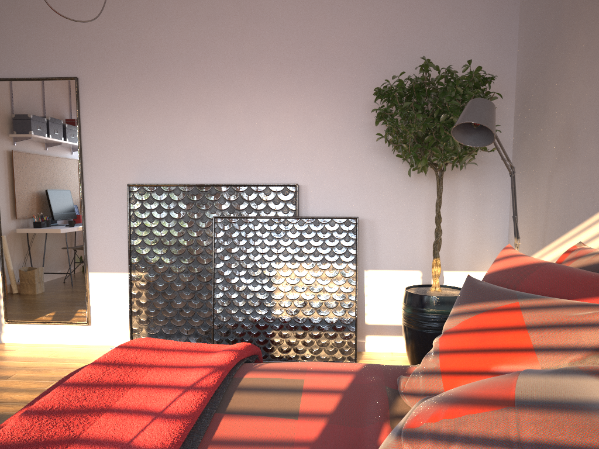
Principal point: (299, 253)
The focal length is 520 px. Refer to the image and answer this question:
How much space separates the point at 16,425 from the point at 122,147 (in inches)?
115

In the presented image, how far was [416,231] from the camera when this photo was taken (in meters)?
3.73

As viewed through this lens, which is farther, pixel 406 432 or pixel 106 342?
pixel 106 342

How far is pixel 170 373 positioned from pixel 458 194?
2.61 meters

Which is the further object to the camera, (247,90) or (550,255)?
(247,90)

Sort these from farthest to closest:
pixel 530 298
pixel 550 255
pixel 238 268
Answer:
pixel 238 268 > pixel 550 255 > pixel 530 298

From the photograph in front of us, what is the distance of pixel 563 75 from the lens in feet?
9.19

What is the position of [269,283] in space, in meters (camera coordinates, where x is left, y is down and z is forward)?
(0.21, 0.22, 3.64)

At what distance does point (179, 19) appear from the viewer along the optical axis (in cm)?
368

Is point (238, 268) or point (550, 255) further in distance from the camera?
point (238, 268)

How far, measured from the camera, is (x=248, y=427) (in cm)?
145

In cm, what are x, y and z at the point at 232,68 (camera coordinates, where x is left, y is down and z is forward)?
(48, -132, 370)

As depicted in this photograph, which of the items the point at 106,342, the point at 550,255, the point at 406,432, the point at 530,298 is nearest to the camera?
the point at 406,432

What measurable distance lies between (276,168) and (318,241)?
63 cm

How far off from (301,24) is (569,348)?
299cm

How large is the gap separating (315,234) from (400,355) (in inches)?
43.0

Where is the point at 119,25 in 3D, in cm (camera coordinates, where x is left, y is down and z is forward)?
(130, -164, 372)

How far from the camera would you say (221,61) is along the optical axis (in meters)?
3.69

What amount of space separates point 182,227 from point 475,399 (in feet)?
9.87

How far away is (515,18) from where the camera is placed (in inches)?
138

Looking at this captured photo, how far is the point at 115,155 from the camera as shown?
12.6ft

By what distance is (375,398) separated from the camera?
5.42 ft

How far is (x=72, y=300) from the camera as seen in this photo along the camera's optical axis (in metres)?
3.99
